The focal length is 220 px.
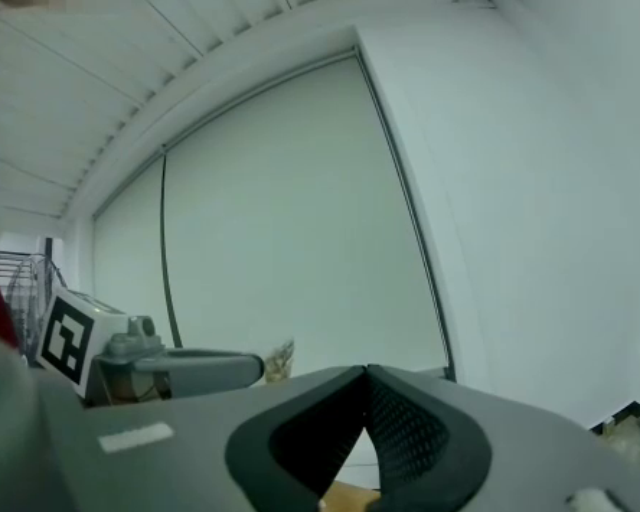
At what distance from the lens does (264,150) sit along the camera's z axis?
4.206ft

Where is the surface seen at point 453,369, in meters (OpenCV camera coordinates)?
(0.613, 0.552, 0.835)

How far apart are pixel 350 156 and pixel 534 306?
1.08 m

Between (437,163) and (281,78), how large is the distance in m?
1.27

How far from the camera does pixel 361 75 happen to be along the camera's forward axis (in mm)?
1106

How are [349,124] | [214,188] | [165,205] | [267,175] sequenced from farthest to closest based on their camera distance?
1. [165,205]
2. [214,188]
3. [267,175]
4. [349,124]

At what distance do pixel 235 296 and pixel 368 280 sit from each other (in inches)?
30.42

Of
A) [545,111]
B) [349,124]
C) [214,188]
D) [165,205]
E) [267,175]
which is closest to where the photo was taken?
[545,111]

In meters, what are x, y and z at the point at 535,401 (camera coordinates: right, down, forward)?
(0.811, 0.590, 0.491)

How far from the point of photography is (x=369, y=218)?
3.303ft

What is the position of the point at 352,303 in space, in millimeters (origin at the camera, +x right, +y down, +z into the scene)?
(149, 225, 1001)

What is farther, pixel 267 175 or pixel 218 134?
pixel 218 134

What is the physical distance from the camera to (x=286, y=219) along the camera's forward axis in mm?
1171

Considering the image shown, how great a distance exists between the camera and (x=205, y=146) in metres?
1.51

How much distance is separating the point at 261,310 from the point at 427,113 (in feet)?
4.13

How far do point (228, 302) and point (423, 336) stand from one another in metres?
1.08

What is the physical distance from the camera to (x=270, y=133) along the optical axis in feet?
4.21

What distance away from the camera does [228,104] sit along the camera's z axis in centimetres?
144.4

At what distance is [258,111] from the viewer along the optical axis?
1351 mm

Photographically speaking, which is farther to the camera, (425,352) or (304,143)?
(304,143)

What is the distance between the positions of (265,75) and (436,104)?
1.20 m

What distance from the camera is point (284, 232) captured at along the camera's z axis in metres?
1.17

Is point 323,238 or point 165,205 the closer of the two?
point 323,238
